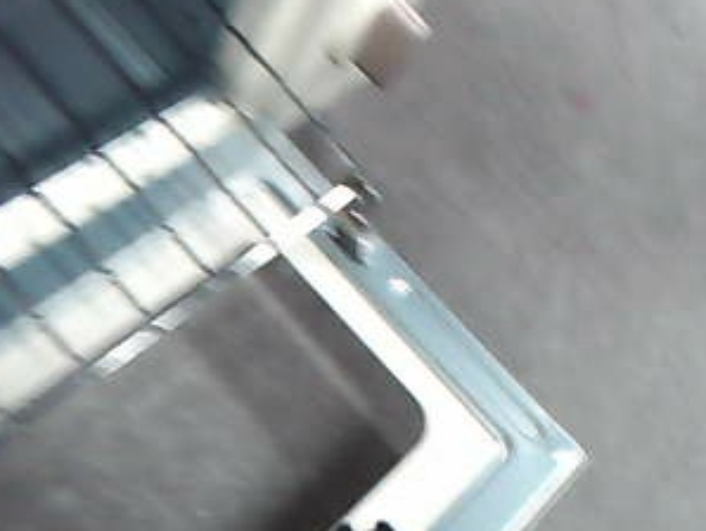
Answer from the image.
[request] How much distance separates the camera from the surface at (x=351, y=309)?
[reply] 37 cm
[request] In three-dimensional space, how far apart are the surface at (x=351, y=309) and the surface at (x=193, y=394)?
[reply] 6 cm
[request] Is the surface at (x=581, y=406) farther from the camera than the surface at (x=193, y=394), or is it the other way around?
[reply] the surface at (x=581, y=406)
[request] Depth reading at the surface at (x=164, y=74)?
[reply] 38 cm
[request] The surface at (x=84, y=411) and the surface at (x=669, y=193): how much farther off is the second one?
[reply] 15 cm
[request] What distance separates the surface at (x=486, y=525) from the camera?
[reply] 34 cm
[request] What's the 3D distance the surface at (x=581, y=406) to the surface at (x=164, y=74)?
[reply] 21 cm
[request] Next, the distance between the surface at (x=669, y=193) and the surface at (x=486, y=525).
[reply] 23 cm
